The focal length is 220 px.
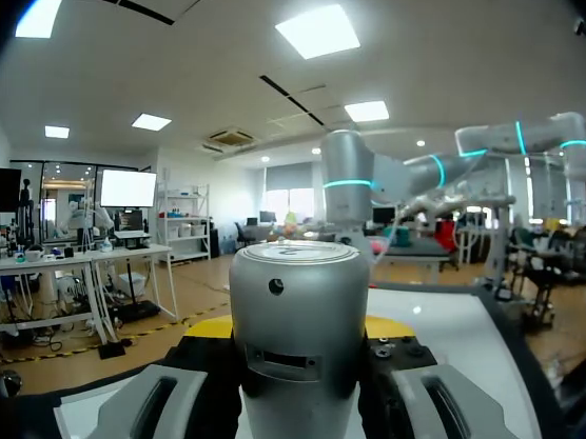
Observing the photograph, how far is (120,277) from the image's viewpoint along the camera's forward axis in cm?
216.9

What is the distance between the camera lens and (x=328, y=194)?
0.44 meters

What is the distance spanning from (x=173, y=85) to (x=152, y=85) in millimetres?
294

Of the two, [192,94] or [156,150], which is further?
[156,150]

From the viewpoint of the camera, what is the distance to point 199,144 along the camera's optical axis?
4465 millimetres

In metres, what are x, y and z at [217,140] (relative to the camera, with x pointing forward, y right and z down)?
(4.306, -1.594, -1.657)

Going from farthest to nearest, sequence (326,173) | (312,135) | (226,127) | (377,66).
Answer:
(312,135)
(226,127)
(377,66)
(326,173)

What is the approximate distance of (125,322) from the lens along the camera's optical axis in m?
1.57

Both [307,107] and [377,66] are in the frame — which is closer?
[377,66]

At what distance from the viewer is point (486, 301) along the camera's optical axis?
0.46m

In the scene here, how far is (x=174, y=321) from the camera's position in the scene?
5.980ft

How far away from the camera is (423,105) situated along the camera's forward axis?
8.431 feet

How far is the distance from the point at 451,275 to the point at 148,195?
4.33 meters

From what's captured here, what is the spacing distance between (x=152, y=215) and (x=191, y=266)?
5.083 ft

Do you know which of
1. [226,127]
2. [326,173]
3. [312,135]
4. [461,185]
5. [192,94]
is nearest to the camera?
[326,173]

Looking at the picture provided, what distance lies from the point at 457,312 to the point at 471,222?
15.246 feet

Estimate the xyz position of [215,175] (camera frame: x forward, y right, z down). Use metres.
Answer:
(5.376, -1.975, -1.124)

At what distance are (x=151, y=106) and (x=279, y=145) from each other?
275.9 centimetres

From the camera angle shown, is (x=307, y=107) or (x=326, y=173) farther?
(x=307, y=107)

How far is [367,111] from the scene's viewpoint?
117.25 inches

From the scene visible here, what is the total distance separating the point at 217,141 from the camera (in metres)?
4.36

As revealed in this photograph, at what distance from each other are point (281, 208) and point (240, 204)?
119.0 centimetres

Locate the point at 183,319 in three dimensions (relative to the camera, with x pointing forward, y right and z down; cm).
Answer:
(190.1, -111.1, 100.3)
